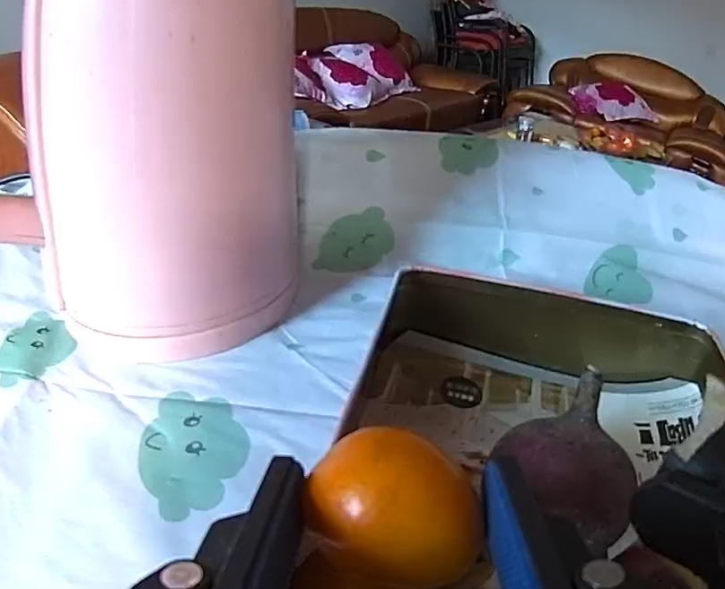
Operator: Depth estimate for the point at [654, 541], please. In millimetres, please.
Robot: It's about 91 millimetres away.
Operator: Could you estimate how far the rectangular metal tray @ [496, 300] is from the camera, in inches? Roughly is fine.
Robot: 9 inches from the camera.
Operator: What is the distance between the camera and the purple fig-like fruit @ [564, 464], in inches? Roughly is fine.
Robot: Looks like 6 inches.
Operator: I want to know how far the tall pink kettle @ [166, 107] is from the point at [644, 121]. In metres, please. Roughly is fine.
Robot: The distance is about 3.53 metres.
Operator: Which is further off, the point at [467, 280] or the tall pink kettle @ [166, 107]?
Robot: The point at [467, 280] is deeper.
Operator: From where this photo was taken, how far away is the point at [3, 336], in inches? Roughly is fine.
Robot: Close to 10 inches.
